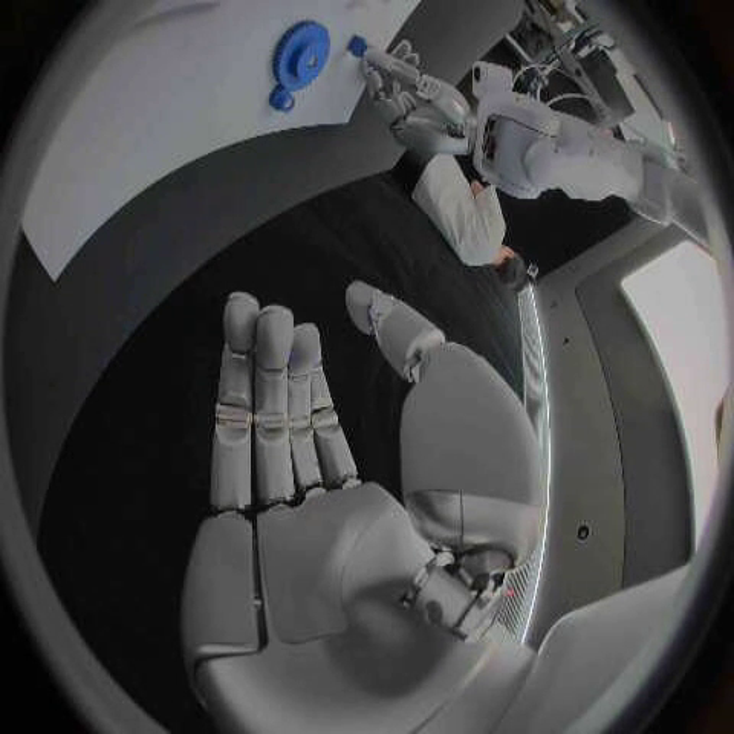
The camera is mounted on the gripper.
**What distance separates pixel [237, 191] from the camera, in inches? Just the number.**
8.0

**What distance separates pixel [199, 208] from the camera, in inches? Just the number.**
6.6

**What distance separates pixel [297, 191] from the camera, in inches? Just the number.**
12.9

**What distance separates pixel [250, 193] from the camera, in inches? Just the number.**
8.9

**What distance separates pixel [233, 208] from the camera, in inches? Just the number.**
8.7

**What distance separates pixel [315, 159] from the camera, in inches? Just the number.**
11.4

